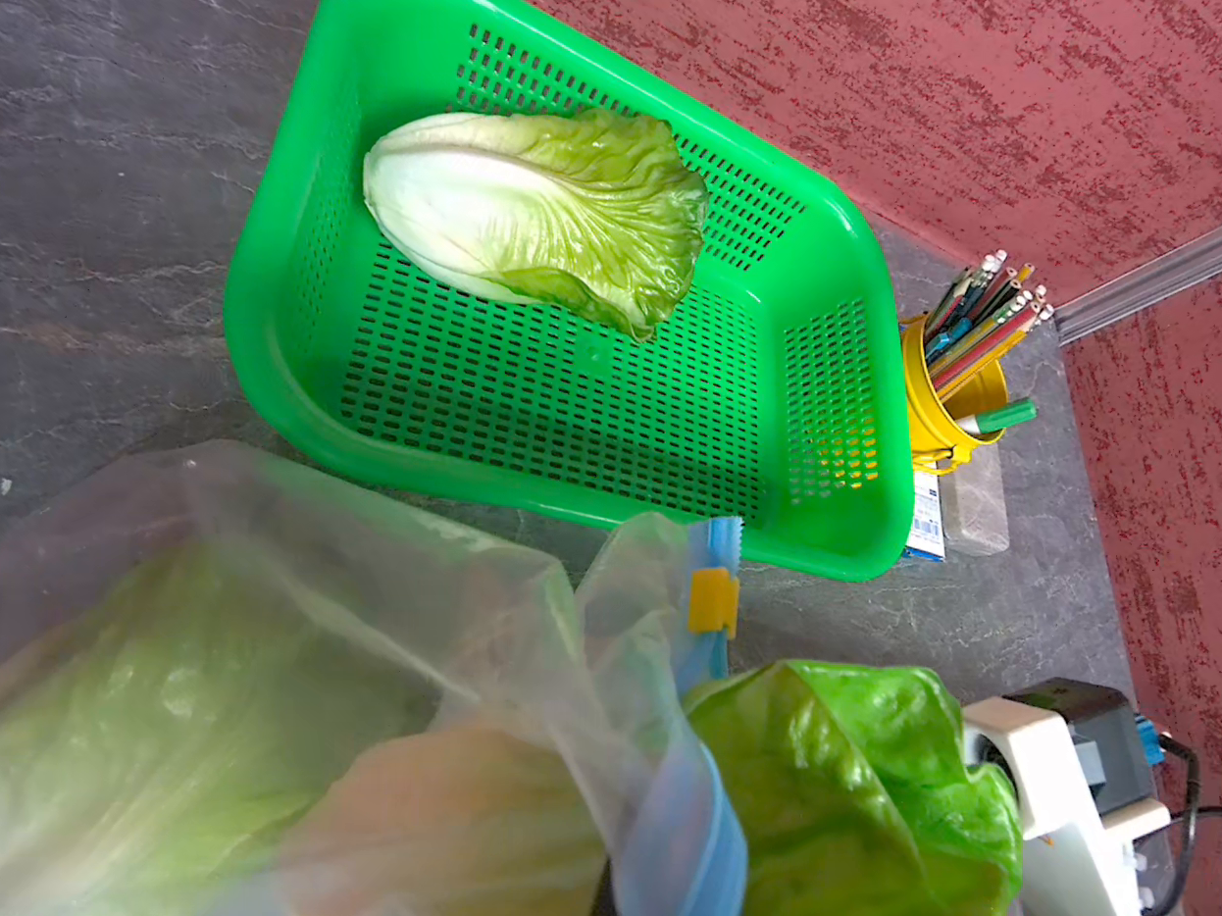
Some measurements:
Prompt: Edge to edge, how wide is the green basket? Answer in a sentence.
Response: The real-world width of the green basket is close to 37.1 centimeters.

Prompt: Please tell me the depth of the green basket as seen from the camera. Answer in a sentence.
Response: The z-distance from the camera to the green basket is 36.8 centimeters.

